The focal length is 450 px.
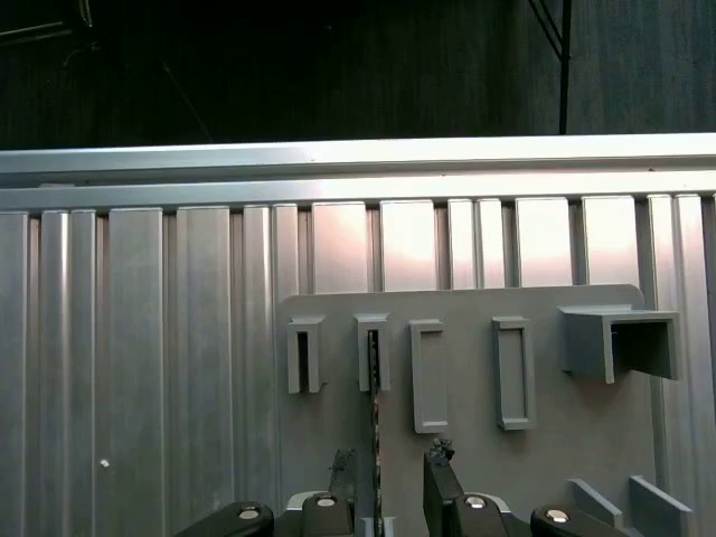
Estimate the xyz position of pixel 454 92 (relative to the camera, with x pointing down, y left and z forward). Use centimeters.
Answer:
(-45.7, -24.7, 110.8)

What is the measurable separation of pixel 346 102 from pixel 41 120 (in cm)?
77.3

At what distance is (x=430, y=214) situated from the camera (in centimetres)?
25.9

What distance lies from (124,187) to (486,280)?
0.22 m

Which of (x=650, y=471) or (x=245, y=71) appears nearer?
(x=650, y=471)

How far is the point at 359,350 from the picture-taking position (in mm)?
231

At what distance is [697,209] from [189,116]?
1.10 m

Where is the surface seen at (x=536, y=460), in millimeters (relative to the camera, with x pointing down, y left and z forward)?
(104, -101, 246)

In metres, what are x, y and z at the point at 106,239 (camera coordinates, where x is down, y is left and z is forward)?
(-0.020, 0.146, 0.258)

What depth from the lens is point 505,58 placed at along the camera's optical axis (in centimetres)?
111.6

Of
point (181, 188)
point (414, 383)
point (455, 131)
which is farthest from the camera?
point (455, 131)

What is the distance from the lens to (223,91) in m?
1.10

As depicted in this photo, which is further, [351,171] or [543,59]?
[543,59]

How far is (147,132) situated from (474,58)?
0.85m

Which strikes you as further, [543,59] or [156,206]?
[543,59]

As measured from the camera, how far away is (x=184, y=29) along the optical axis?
1110 millimetres

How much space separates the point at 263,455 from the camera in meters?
0.25

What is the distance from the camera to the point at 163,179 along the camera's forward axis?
0.859ft

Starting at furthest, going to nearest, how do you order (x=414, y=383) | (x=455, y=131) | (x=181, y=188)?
(x=455, y=131), (x=181, y=188), (x=414, y=383)

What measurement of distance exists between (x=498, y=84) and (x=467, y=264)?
101.9 centimetres

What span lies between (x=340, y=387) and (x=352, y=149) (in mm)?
137

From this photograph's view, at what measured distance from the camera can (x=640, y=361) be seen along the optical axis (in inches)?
9.23

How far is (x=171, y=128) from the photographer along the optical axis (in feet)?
3.62
